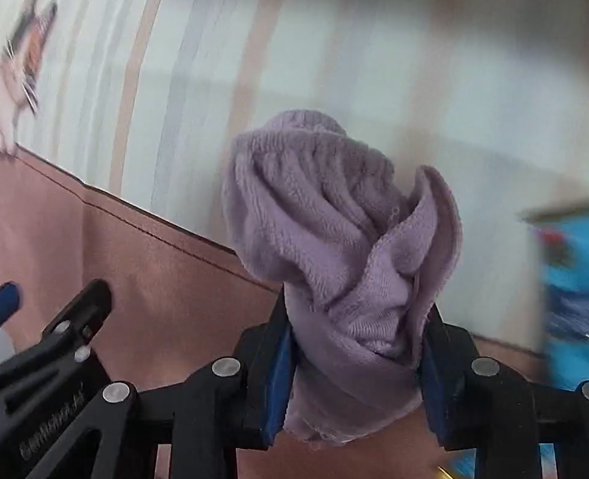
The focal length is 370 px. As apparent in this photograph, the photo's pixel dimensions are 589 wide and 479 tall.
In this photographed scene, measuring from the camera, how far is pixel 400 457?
0.535ft

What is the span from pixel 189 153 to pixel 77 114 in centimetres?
10.8

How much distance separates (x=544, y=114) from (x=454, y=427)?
0.368ft

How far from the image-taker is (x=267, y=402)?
0.245ft

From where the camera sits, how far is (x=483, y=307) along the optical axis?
133 mm

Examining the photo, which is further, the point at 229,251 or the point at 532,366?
the point at 229,251

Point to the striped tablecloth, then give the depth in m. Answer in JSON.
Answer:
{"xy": [478, 61], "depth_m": 0.115}

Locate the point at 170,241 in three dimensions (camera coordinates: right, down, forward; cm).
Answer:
(-6.4, 0.2, 18.7)

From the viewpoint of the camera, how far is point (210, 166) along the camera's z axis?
16.9 cm

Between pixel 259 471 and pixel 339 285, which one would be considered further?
pixel 259 471

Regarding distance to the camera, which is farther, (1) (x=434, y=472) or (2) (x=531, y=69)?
(1) (x=434, y=472)

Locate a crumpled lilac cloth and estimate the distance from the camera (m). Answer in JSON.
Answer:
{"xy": [351, 249], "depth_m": 0.091}

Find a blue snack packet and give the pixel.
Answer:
(588, 292)

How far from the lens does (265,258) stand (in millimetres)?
94

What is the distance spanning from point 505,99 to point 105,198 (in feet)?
0.698

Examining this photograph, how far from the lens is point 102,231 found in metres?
0.210

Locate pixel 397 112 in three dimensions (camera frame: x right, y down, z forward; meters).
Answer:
(0.038, -0.048, 0.131)

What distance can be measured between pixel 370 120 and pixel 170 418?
4.73 inches

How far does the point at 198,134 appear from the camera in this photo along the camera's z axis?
16.9 cm

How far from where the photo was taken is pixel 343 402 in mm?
104
